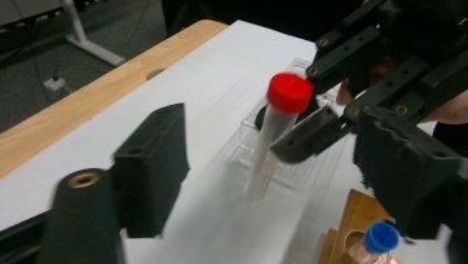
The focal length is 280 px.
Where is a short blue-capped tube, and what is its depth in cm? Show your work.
Position in the image: (382, 237)
Edge pixels: (374, 252), (388, 224)
Span in pixels = sqrt((388 - 374)**2 + (252 - 224)**2) = 31 px
Actual span ~ 1.9 cm
Distance = focal length * actual span / span in pixels = 280 * 1.9 / 31 = 17.2 cm
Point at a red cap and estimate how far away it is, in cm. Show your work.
Position in the image: (290, 88)
Edge pixels: (268, 86), (308, 99)
Span in pixels = sqrt((308 - 268)**2 + (99 - 86)**2) = 42 px
Actual span ~ 2.0 cm
Distance = focal length * actual span / span in pixels = 280 * 2.0 / 42 = 13.3 cm
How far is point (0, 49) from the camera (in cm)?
163.9
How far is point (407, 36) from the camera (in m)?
0.156
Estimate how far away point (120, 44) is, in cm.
175.0
